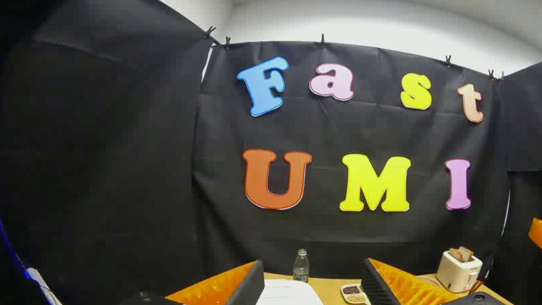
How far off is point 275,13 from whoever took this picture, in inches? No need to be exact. 48 inches.
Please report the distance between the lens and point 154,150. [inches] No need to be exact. 31 inches.
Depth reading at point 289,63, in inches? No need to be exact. 40 inches.
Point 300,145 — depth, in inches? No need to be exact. 37 inches.
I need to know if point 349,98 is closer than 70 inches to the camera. Yes.
